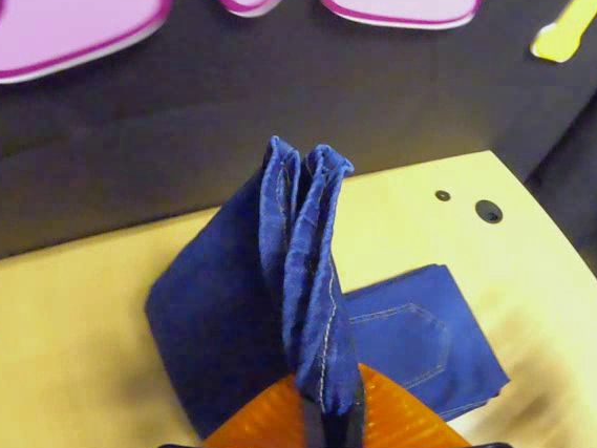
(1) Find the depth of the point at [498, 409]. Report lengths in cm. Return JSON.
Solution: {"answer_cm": 29.3}
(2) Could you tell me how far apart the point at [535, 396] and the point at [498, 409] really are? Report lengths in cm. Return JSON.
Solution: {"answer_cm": 6.3}
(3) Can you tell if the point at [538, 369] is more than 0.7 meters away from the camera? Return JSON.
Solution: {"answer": false}
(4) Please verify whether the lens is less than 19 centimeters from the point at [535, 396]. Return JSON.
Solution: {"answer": false}
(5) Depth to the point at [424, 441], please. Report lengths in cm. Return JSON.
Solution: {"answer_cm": 6.8}
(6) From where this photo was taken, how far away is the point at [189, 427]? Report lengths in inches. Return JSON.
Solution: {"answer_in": 11.2}
